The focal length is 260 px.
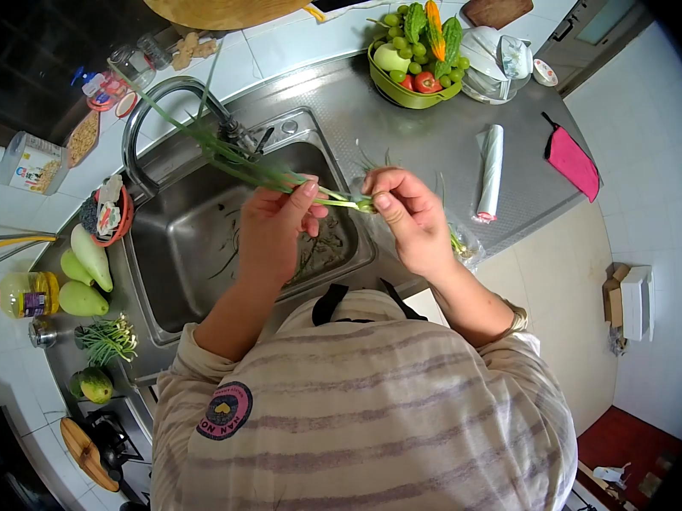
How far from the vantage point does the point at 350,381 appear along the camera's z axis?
0.693 ft

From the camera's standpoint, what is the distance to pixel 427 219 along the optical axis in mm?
231

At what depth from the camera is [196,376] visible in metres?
0.260

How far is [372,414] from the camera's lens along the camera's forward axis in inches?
7.21

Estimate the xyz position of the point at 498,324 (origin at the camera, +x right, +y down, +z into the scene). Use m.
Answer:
(0.204, 0.088, 0.288)

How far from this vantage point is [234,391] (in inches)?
8.21

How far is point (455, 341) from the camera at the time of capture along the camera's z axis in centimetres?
24.2

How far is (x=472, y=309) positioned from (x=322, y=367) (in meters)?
0.184

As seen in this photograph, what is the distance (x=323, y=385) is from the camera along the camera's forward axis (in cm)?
20.8

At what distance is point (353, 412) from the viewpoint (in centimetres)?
18.5

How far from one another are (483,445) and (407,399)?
80 millimetres

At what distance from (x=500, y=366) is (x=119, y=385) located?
0.991 meters

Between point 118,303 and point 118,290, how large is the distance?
0.130 feet

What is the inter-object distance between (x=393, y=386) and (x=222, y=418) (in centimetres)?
15.2

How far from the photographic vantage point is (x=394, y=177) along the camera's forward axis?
0.225 m

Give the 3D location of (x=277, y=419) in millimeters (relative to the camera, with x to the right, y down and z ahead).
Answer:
(-49, 131, 176)

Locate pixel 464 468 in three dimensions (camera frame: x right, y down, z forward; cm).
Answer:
(9.4, 15.5, 12.9)

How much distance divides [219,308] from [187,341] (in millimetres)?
74
